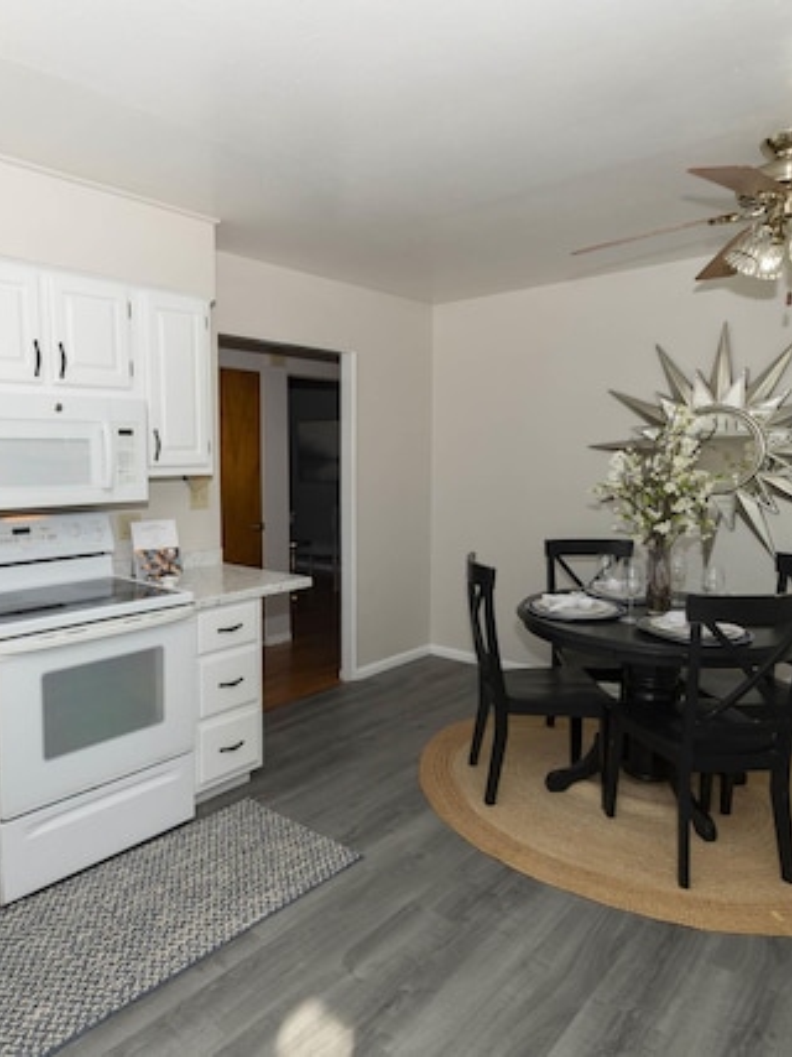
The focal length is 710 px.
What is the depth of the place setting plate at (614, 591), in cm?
320.5
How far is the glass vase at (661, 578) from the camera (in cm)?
299.0
